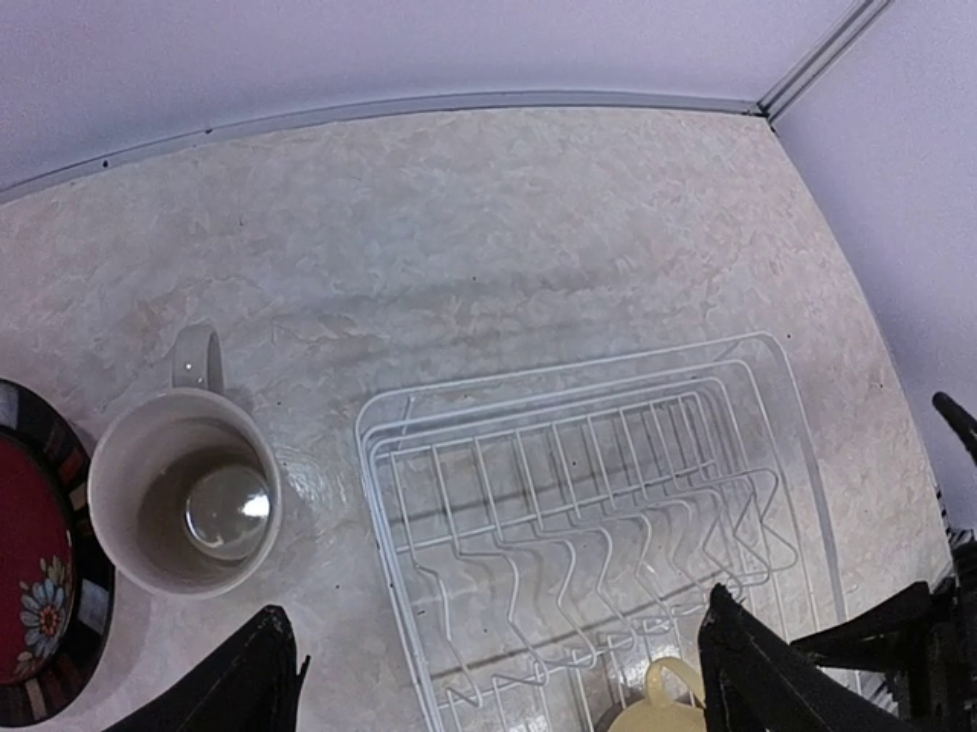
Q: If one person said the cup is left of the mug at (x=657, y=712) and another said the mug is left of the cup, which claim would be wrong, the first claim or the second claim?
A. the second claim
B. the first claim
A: A
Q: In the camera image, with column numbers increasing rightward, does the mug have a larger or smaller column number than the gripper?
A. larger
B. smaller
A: A
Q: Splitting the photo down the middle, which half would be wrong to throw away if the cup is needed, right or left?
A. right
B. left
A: B
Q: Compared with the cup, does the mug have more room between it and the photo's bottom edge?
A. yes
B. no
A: B
